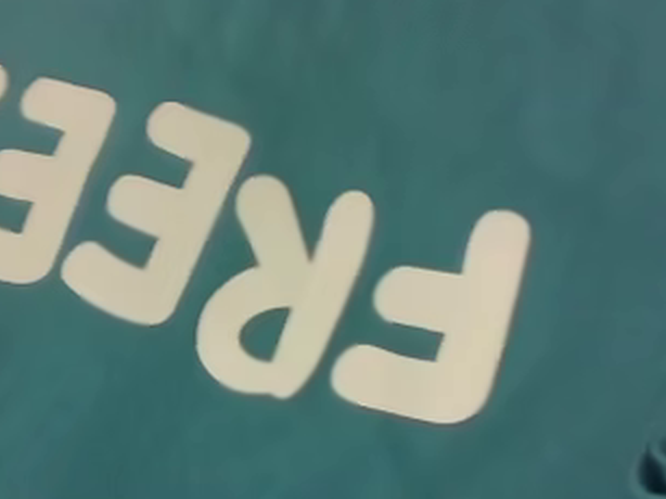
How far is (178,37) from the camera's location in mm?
335

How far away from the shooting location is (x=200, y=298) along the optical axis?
0.996 ft

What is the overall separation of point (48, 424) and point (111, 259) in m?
0.043

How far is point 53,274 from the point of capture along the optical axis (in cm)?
32.1

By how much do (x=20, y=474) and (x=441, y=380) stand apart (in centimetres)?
10.2

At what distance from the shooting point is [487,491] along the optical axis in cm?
26.1

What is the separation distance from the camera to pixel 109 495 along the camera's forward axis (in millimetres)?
290

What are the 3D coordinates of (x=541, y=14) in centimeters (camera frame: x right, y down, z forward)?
(4.6, -5.2, 29.9)

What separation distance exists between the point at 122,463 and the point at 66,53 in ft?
0.383

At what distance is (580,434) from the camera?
259 millimetres

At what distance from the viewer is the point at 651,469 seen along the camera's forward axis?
0.825 feet

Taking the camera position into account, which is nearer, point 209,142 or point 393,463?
point 393,463

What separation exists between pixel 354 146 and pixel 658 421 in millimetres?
94

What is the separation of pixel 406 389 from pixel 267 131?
0.251ft

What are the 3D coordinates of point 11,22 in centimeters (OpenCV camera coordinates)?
(-8.8, -6.2, 35.8)

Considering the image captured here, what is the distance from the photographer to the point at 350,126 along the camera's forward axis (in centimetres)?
30.7

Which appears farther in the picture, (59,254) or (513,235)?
(59,254)

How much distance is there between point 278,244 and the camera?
30.1cm

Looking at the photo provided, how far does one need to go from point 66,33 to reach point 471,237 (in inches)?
5.19

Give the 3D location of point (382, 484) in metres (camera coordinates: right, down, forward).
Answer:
(0.010, 0.048, 0.269)

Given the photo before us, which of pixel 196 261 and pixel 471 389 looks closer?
pixel 471 389
